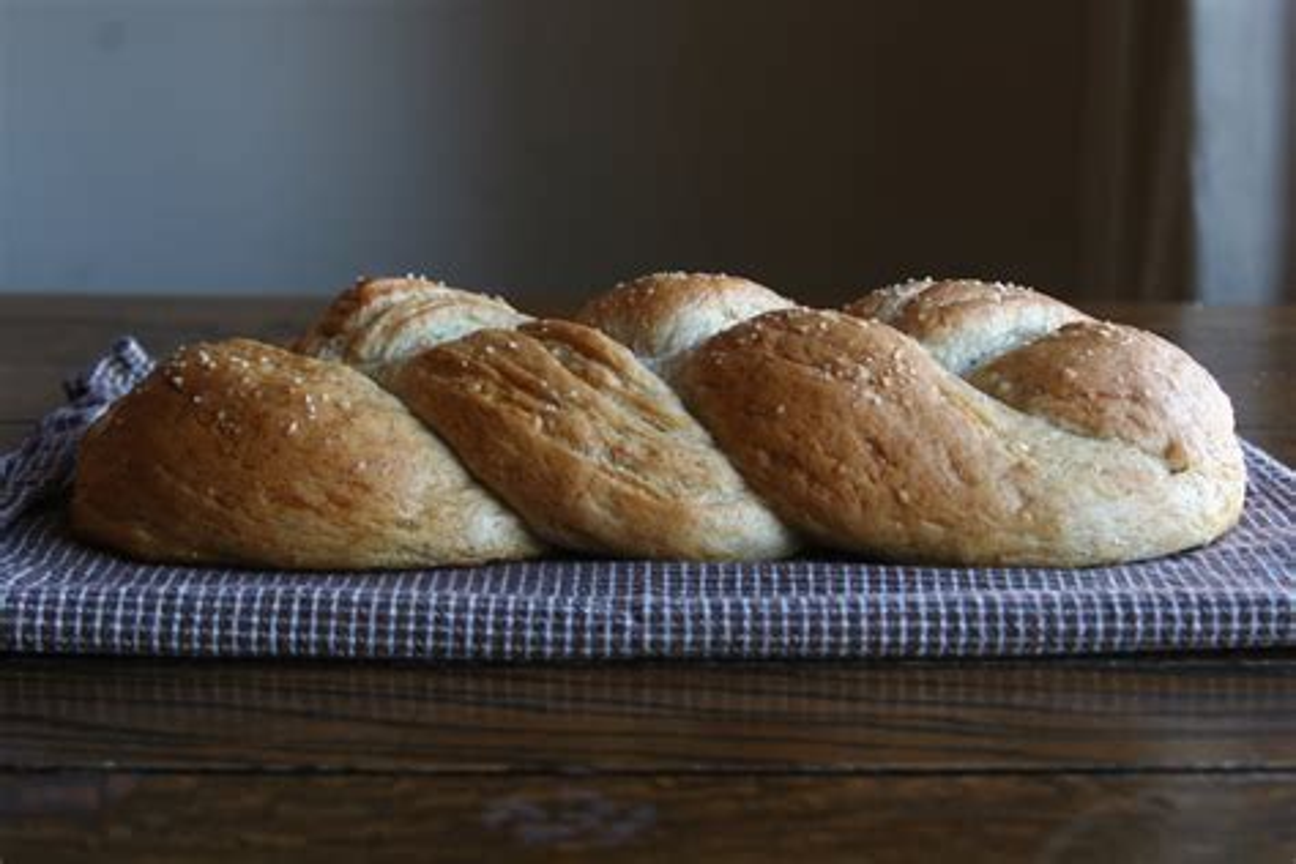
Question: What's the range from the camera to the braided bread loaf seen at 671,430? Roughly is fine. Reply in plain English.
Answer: The estimated depth of the braided bread loaf seen at 671,430 from the camera is 86 cm.

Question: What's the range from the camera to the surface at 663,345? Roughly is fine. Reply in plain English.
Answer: The estimated depth of the surface at 663,345 from the camera is 90 cm.

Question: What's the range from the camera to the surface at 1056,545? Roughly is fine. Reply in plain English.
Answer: The estimated depth of the surface at 1056,545 from the camera is 84 cm.

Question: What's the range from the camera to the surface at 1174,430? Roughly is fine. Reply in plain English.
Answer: The estimated depth of the surface at 1174,430 from the camera is 86 cm.

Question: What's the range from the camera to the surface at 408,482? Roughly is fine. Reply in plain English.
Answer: The estimated depth of the surface at 408,482 from the camera is 85 cm.

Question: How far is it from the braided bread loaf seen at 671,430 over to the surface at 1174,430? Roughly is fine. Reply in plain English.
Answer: The braided bread loaf seen at 671,430 and the surface at 1174,430 sit about 14 cm from each other.

